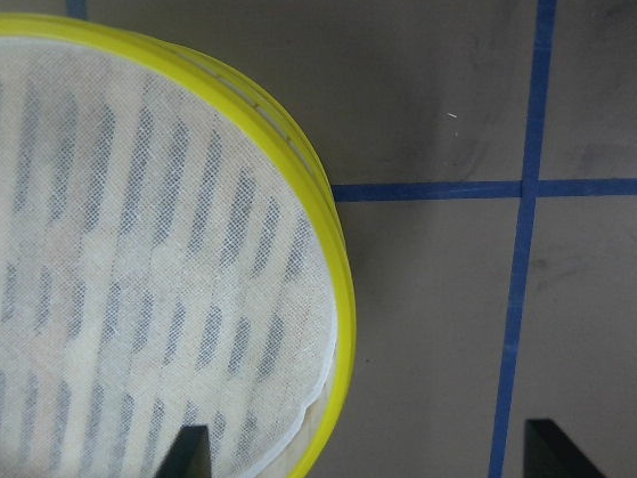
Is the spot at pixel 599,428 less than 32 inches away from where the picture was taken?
Yes.
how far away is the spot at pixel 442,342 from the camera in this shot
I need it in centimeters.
33.2 centimeters.
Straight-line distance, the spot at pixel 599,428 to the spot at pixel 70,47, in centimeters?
38.2 centimeters.
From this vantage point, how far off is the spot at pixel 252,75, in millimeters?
278 millimeters.
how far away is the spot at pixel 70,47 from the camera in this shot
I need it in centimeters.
17.8 centimeters.
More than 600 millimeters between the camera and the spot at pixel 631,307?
No.
